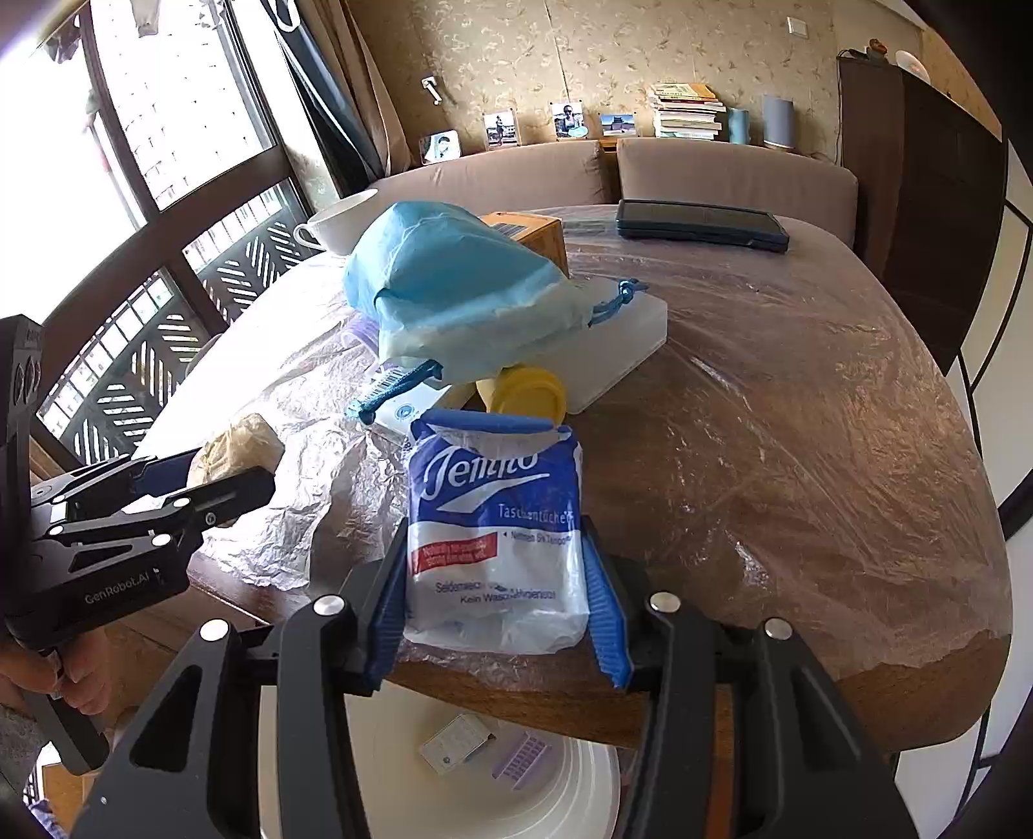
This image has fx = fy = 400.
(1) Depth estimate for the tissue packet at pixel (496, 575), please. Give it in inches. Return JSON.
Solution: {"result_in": 4.0}
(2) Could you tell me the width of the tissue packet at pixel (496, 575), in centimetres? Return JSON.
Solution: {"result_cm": 4.8}
